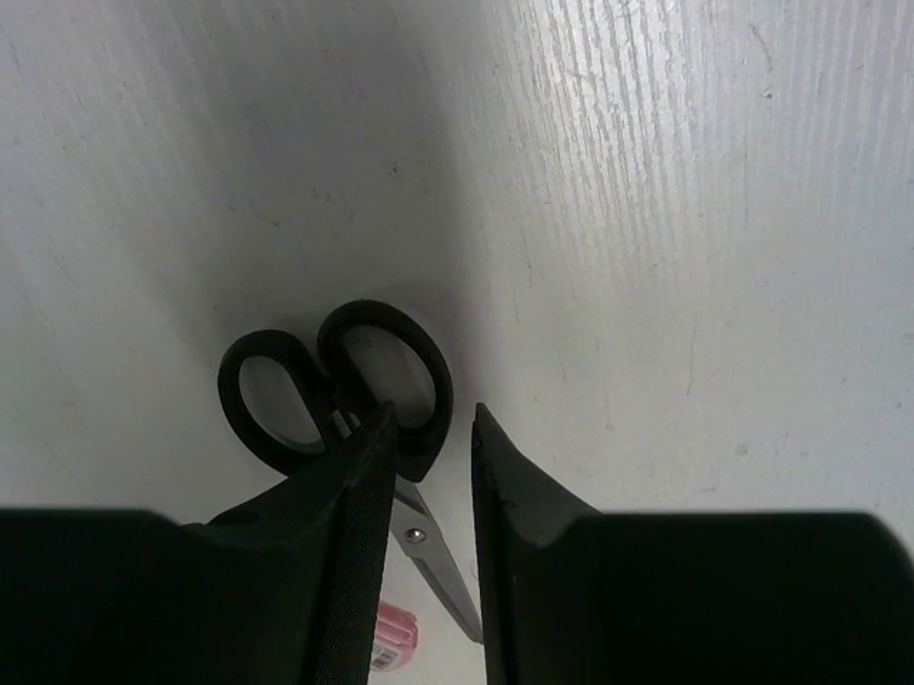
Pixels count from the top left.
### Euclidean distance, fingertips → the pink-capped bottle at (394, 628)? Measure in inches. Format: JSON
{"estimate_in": 4.3}

